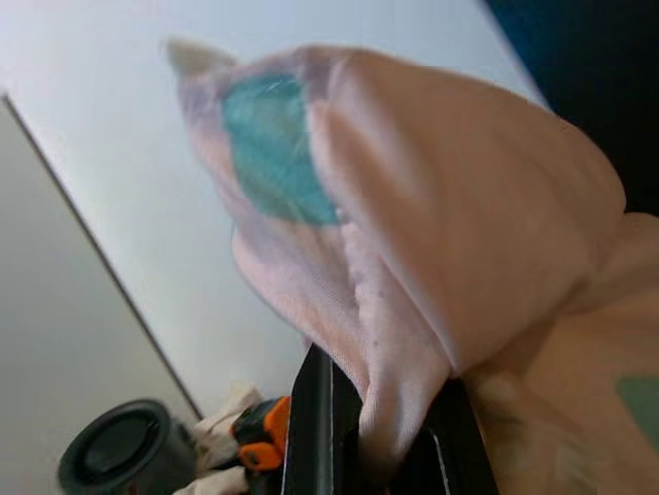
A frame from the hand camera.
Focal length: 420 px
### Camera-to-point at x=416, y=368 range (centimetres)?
6

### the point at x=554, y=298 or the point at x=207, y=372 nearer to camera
point at x=554, y=298

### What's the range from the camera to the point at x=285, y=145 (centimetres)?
8

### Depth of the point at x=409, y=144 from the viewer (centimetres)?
7

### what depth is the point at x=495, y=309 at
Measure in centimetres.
7

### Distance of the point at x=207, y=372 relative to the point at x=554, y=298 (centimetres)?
89

